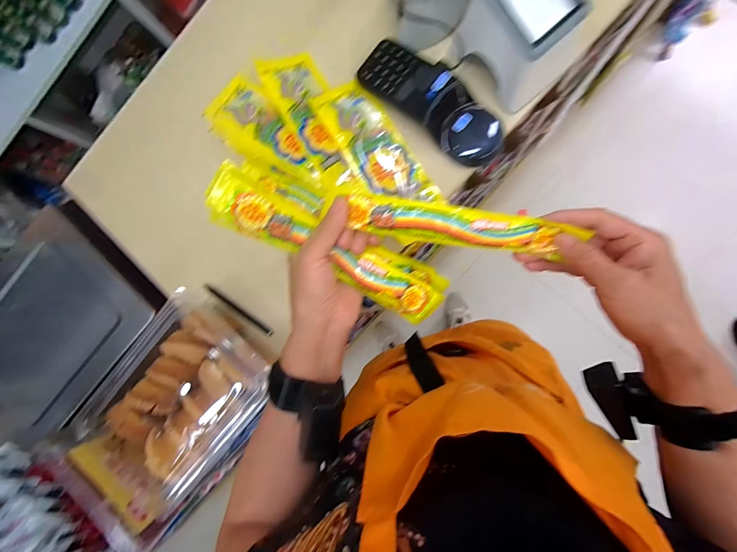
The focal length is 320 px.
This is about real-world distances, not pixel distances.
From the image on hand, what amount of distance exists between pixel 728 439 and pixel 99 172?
770mm

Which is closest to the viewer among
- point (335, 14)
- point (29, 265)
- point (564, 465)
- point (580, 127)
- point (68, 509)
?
point (564, 465)

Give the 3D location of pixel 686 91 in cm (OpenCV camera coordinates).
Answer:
(123.6, -71.7, 124.0)

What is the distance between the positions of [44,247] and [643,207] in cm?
199.3

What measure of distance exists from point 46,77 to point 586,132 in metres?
1.886

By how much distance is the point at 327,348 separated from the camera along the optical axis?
0.281m

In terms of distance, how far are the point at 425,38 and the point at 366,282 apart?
35.0cm

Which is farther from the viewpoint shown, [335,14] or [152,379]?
[335,14]

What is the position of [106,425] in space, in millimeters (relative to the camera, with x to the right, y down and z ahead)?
(-360, 206, 439)

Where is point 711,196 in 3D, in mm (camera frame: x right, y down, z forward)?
(1393, -324, 1295)

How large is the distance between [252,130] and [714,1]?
1719 mm

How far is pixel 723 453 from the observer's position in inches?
9.46

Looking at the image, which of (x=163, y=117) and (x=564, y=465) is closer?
(x=564, y=465)

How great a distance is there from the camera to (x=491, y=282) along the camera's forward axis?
4.627 ft

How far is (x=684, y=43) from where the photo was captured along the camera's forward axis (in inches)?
45.95

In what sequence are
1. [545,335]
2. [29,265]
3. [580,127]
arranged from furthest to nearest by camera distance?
1. [545,335]
2. [580,127]
3. [29,265]

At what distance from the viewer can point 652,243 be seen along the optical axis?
0.240 metres

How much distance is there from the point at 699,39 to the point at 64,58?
2189 mm

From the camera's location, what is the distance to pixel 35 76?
100.2 cm

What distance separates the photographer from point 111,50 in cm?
118.7

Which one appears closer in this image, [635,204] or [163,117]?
[163,117]

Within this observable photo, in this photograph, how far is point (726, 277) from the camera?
1.296 metres

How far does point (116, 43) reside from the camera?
1.188 metres
